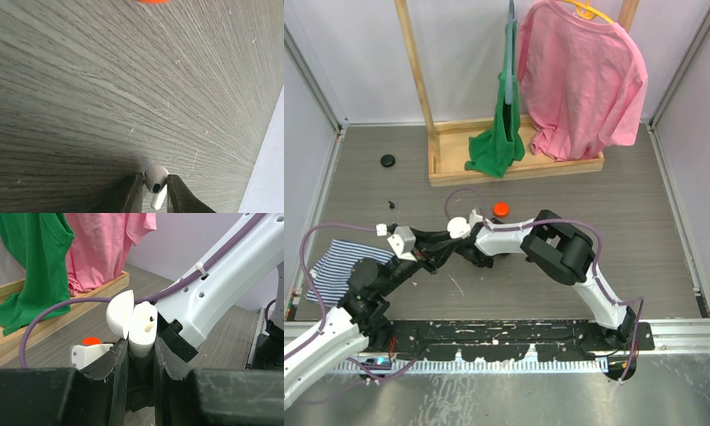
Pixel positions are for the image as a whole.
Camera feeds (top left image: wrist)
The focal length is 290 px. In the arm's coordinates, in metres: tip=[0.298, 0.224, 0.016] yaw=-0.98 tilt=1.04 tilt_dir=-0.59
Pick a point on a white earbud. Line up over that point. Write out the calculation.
White earbud: pixel (155, 177)
Where the gripper would land: (152, 179)
Offset right in the image ≈ 0.001 m
Offset up in the image ≈ 0.001 m
Image right, in the arm's axes = (cos(yaw), sin(yaw)) = (cos(-0.98), sin(-0.98)) = (0.557, -0.830)
Image up, in the arm's axes = (-sin(yaw), cos(yaw)) = (0.830, 0.557)
Move = offset right × image right + offset up × image up = 0.001 × (0.557, -0.830) + 0.001 × (0.830, 0.557) = (0.001, 0.000) m
Goal = tip + move = (0.298, 0.224) + (0.001, 0.000) = (0.299, 0.224) m
Length of the move = √(0.001² + 0.000²) = 0.001 m
Lined up to begin with (within 0.02 m)? 0.001 < 0.02, so yes
